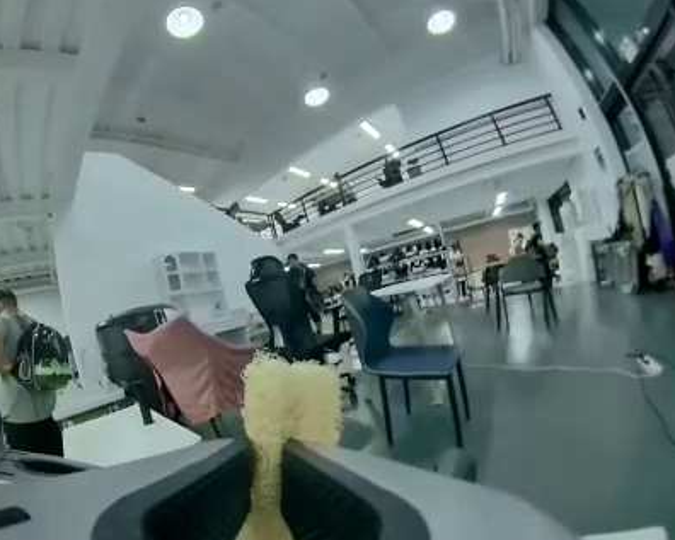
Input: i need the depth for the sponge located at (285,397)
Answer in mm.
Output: 98
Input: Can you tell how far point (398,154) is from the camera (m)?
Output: 5.512
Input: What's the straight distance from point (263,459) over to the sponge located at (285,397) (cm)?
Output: 2.8
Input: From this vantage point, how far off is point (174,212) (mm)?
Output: 3434
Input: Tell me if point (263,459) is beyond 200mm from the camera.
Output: No.
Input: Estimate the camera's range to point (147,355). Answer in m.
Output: 1.023
